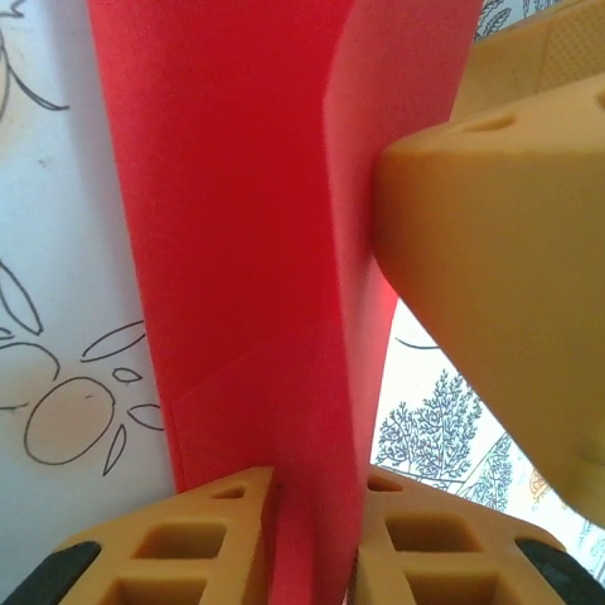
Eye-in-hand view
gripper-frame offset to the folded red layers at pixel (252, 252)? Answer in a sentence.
From the current fingertip position, the folded red layers at pixel (252, 252) is reached by moving 0.3 inches to the left, 1.9 inches up and 0.1 inches back.

